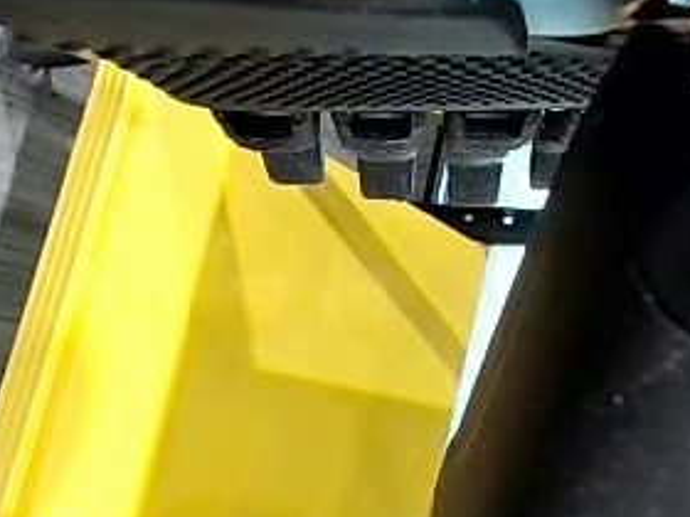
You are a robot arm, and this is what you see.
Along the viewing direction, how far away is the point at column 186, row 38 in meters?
0.07
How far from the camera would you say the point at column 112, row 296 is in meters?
0.48
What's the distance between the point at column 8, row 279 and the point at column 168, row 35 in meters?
0.61
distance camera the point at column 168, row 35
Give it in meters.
0.06
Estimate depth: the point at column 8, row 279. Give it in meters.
0.62
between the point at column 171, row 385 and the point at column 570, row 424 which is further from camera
point at column 171, row 385
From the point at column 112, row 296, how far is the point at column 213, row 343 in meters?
0.08
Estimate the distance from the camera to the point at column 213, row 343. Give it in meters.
0.53
